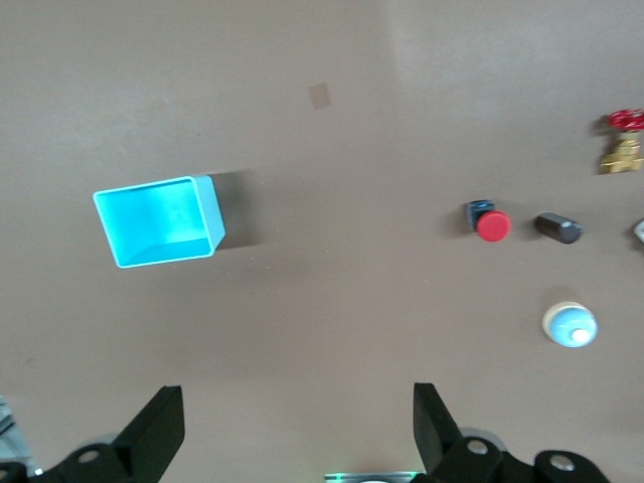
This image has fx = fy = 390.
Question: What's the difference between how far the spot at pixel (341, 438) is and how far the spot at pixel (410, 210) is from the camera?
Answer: About 13.8 centimetres

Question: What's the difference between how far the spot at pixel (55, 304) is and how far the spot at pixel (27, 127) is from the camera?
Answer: About 9.4 centimetres

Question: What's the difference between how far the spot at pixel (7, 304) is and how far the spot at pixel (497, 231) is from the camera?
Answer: About 19.7 centimetres

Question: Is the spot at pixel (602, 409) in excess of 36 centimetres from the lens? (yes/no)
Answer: Yes

